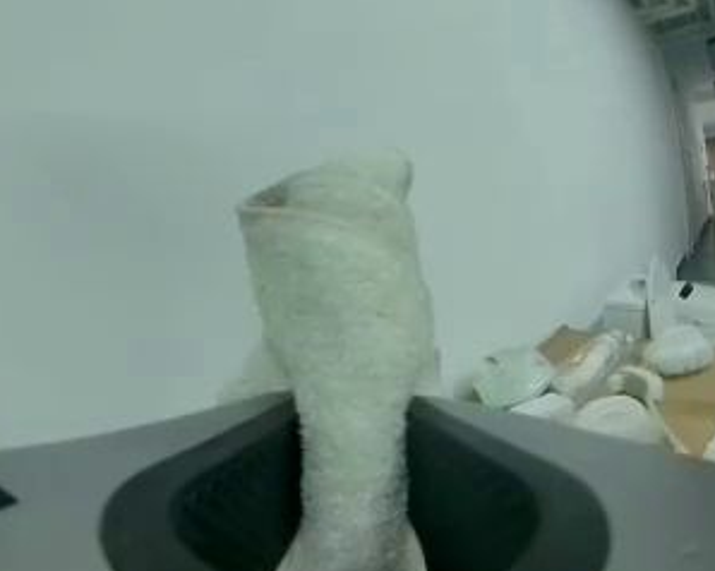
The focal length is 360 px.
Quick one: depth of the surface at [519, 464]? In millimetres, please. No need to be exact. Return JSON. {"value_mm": 69}
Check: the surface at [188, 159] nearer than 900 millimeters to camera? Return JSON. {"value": true}
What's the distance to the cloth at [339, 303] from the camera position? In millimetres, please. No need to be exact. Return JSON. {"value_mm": 100}
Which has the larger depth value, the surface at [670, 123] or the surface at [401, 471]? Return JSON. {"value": "surface at [670, 123]"}
